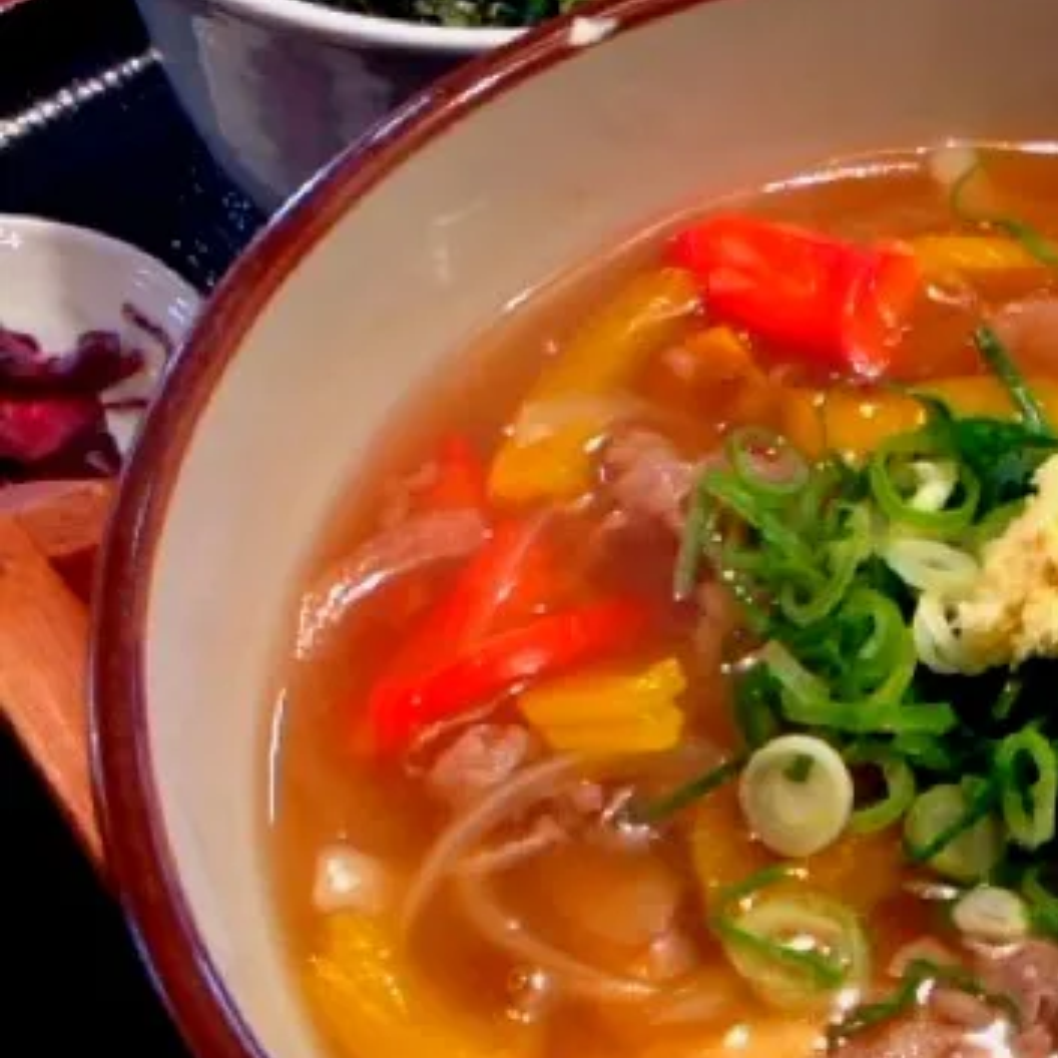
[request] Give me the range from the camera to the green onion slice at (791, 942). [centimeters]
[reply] 38.3
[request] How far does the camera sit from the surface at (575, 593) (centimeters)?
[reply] 41.3
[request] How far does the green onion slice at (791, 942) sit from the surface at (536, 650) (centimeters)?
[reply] 5.0
